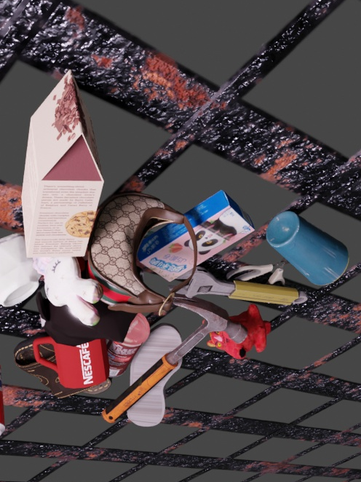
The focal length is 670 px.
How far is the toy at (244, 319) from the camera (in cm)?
121.5
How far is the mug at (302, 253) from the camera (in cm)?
100.1
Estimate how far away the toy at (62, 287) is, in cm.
83.0
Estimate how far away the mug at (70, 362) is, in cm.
108.0
